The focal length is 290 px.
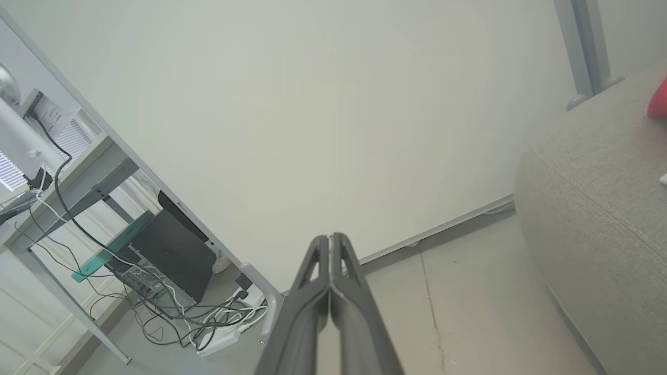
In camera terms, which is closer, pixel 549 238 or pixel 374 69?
pixel 549 238

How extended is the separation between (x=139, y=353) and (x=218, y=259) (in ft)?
1.856

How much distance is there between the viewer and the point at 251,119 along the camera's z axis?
0.646 m

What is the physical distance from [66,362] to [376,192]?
2.082 meters

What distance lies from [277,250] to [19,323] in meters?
1.911

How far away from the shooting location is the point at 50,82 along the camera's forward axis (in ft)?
2.453

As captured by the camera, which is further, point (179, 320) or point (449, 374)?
point (179, 320)

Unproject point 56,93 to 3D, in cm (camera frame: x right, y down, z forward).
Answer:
(-76.8, -26.1, 76.8)

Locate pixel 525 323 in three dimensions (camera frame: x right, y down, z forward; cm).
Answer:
(34.0, 24.1, 51.4)

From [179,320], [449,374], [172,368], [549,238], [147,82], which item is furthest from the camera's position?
[179,320]

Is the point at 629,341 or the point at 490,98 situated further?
the point at 490,98

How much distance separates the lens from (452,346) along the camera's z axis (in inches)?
21.87

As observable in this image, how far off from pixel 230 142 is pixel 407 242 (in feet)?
1.686

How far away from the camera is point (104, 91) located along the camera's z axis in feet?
2.061

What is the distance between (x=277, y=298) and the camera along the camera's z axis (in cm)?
88.2

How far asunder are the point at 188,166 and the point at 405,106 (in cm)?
53.2

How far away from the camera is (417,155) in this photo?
2.187ft

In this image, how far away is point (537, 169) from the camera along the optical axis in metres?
0.364

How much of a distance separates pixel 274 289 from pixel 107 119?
63.3cm

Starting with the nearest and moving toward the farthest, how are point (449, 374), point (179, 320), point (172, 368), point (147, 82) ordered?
1. point (449, 374)
2. point (147, 82)
3. point (172, 368)
4. point (179, 320)

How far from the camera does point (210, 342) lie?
102.8 centimetres

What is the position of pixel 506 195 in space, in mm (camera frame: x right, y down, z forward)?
(409, 18, 698)

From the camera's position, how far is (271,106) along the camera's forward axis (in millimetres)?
631
